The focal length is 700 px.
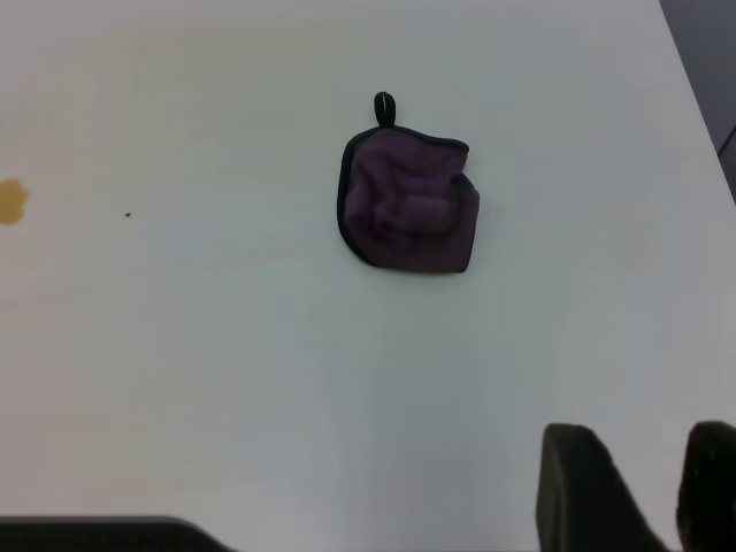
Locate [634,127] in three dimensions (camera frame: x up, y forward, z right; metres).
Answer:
(0.143, 0.649, 0.251)

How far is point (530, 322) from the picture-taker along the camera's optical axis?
53.8cm

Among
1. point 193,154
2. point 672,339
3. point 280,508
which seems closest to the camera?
point 280,508

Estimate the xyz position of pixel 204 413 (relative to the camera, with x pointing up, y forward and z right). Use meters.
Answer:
(-0.092, 0.492, -0.110)

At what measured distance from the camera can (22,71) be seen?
663mm

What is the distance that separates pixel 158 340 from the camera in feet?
1.709

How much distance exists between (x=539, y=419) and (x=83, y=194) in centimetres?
40.8

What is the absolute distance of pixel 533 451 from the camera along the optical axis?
1.592 ft

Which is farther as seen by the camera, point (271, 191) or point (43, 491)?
point (271, 191)

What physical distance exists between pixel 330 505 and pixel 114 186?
1.063 ft

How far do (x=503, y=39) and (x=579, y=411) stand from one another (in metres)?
0.394

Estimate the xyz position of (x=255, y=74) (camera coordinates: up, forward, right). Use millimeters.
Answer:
(199, 671, -101)

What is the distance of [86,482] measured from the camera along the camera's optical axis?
466 millimetres

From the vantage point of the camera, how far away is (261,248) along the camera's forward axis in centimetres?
56.7

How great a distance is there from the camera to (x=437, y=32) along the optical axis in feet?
2.327

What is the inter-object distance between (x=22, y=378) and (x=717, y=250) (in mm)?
546

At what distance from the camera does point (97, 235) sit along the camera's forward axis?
569 millimetres

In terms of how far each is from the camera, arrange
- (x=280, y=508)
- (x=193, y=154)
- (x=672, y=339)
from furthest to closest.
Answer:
(x=193, y=154)
(x=672, y=339)
(x=280, y=508)

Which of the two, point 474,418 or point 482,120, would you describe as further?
point 482,120

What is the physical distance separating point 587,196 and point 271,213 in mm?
270

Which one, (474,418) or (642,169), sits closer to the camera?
(474,418)

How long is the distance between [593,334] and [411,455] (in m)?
0.172

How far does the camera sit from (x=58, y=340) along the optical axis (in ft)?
1.702
